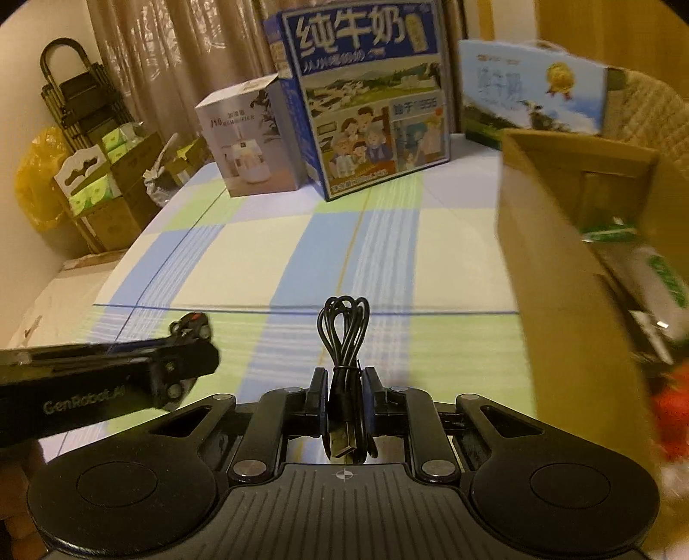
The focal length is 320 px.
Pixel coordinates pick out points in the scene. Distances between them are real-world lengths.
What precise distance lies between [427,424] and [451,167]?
47.7 cm

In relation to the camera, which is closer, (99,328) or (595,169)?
(595,169)

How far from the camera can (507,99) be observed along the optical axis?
1.302 ft

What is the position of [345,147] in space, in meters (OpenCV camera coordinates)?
(0.004, -0.203, 0.401)

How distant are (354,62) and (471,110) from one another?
27.2 cm

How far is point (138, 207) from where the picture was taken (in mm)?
1013

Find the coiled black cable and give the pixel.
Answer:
(345, 345)

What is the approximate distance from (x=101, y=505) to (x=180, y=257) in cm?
45.6

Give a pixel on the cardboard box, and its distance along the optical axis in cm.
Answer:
(556, 241), 15.8 cm

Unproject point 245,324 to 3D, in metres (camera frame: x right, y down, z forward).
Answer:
(-0.100, 0.026, 0.320)

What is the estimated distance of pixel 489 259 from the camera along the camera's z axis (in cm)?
31.5

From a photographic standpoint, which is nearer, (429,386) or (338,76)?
(429,386)

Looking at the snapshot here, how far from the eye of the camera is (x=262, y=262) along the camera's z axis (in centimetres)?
38.2

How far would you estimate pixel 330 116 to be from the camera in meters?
0.36

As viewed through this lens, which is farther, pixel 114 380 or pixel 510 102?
pixel 510 102

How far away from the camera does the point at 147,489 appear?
44mm

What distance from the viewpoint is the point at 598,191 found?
257 mm

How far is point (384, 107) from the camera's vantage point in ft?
1.24

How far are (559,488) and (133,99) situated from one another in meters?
2.14
